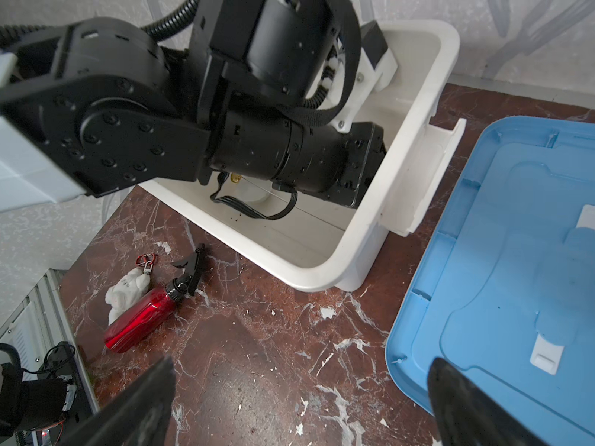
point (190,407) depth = 13.6 in
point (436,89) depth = 7.3 in
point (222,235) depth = 8.5 in
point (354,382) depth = 11.2 in
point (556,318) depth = 9.3 in
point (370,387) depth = 10.9 in
